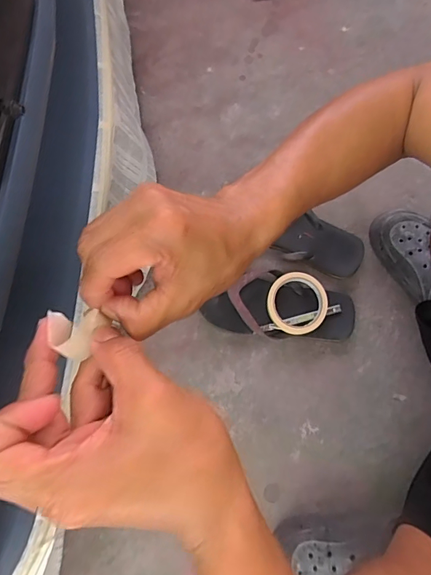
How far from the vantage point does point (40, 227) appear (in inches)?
20.27

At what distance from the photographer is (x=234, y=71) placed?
30.06 inches

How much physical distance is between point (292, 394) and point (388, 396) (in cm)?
15.9

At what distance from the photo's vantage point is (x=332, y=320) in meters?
0.670

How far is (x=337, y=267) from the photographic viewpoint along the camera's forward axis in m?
0.691

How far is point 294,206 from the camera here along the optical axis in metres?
0.300

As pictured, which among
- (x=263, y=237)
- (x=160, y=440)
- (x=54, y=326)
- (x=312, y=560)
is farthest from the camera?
(x=312, y=560)

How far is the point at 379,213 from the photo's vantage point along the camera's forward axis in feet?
2.322

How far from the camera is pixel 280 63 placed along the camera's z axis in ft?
2.497

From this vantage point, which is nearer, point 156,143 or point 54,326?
point 54,326

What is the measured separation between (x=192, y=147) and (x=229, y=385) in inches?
17.04

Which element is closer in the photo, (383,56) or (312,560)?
(312,560)

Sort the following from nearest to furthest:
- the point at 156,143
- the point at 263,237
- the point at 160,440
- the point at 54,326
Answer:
the point at 160,440, the point at 54,326, the point at 263,237, the point at 156,143

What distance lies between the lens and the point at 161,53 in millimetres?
778

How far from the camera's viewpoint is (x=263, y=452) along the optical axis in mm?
671

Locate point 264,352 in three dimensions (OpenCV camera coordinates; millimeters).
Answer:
(83, 103, 680)

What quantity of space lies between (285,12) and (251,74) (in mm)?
186

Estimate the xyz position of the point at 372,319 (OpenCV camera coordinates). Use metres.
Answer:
(0.271, 0.053, 0.686)

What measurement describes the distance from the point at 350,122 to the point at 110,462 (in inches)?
11.45

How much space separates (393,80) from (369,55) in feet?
1.957

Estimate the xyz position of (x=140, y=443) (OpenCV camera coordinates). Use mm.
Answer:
(-36, 75, 218)

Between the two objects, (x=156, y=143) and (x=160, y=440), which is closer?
(x=160, y=440)

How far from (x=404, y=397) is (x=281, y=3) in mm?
837
